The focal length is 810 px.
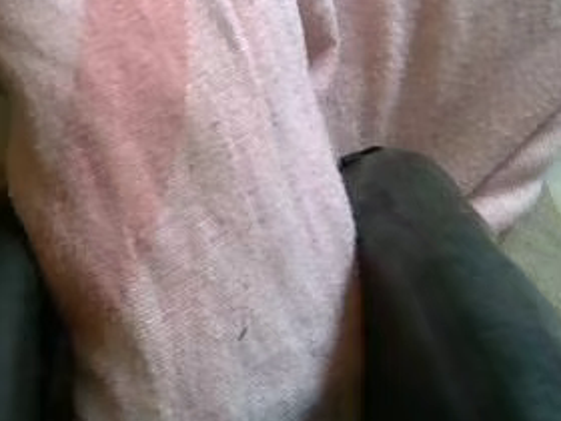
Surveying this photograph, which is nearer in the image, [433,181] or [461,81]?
[433,181]

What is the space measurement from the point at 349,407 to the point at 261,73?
0.033 meters

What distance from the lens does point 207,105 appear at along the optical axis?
0.072 meters

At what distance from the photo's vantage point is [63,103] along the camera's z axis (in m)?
0.067

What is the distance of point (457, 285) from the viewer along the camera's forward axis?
0.068 m

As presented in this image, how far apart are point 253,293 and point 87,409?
1.8 centimetres

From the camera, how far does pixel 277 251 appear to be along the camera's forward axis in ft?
0.242

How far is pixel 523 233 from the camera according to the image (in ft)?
0.369

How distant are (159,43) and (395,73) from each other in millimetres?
39

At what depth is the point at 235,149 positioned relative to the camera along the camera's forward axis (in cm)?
7.3

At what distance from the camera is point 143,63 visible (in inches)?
2.79

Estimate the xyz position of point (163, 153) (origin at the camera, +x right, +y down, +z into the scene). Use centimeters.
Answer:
(-1.0, -0.5, 7.0)

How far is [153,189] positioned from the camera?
0.228ft

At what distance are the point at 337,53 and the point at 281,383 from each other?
0.142 feet

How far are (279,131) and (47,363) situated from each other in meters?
0.030

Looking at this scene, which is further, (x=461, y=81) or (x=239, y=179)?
(x=461, y=81)

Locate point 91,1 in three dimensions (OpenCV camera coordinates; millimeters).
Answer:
(-17, -19, 71)

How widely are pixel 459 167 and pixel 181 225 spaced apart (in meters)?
0.050

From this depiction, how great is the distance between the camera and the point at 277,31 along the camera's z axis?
0.264 ft

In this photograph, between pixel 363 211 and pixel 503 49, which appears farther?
pixel 503 49

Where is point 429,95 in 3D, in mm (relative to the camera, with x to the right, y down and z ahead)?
(18, -15, 105)
